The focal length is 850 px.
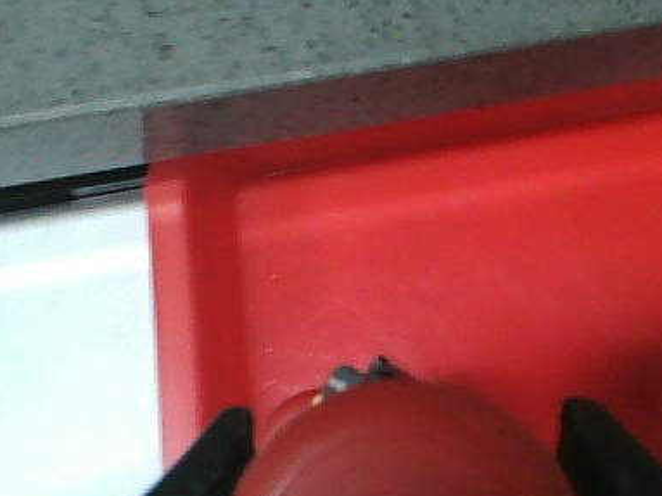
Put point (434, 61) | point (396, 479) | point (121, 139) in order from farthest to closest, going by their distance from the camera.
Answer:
point (121, 139) > point (434, 61) > point (396, 479)

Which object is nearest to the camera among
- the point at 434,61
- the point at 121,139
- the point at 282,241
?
the point at 434,61

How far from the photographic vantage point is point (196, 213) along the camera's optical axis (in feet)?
0.98

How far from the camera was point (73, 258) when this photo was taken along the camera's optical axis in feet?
1.08

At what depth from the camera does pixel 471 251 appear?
30.7 cm

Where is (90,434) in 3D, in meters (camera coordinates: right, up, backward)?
(-0.084, -0.066, -0.310)

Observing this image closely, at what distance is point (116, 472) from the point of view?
0.31 metres

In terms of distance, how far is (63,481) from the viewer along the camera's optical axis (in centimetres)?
30.7

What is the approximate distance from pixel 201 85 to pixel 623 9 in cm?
11.7

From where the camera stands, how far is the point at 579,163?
0.31 metres

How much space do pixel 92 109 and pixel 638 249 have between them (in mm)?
190

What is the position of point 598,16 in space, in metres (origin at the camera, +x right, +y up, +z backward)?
(0.074, 0.064, -0.229)

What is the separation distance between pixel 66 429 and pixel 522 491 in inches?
10.31

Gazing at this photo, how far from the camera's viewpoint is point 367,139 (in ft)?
0.97

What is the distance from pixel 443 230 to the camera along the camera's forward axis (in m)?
0.31

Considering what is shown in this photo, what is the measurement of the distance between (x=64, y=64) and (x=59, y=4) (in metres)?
0.02

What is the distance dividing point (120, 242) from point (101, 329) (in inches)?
1.29

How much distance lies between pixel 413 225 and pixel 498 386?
66 millimetres

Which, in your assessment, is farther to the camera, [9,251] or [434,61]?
[9,251]

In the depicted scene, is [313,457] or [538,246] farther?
[538,246]

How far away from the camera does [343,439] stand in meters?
0.08

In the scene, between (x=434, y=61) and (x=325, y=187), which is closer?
(x=434, y=61)

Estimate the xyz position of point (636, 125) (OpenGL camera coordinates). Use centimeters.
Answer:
(11.5, 4.6, -31.1)
